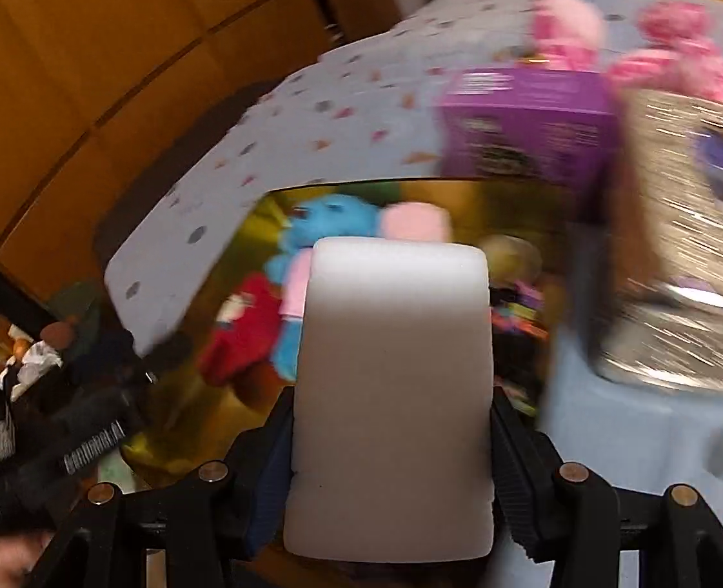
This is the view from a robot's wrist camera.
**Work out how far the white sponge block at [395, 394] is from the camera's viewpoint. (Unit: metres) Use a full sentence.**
The white sponge block at [395, 394] lies at roughly 0.105 m from the camera.

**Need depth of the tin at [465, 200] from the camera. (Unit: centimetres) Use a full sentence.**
From where the picture was taken, the tin at [465, 200] is about 27.1 cm away.

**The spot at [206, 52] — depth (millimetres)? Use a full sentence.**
Measured from the camera, the spot at [206, 52] is 854 mm away.

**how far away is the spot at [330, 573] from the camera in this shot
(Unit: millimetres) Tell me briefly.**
The spot at [330, 573] is at a depth of 192 mm.

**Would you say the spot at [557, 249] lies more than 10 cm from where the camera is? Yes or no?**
Yes.

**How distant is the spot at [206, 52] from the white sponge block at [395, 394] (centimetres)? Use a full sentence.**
A straight line from the white sponge block at [395, 394] to the spot at [206, 52] would be 109.0 cm long.

